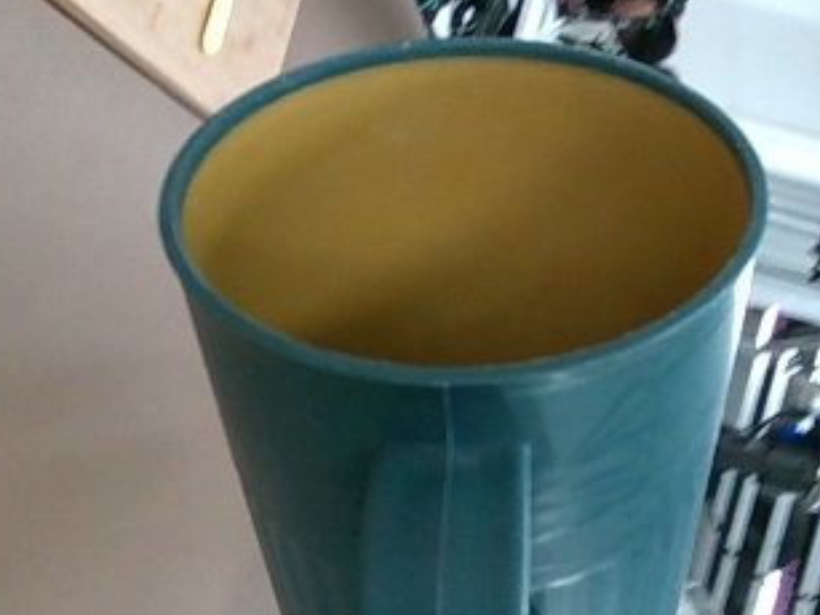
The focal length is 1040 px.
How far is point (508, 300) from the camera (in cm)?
18.5
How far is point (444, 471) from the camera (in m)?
0.115
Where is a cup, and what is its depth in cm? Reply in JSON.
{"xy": [463, 258], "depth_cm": 17.9}
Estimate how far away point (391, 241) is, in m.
0.173
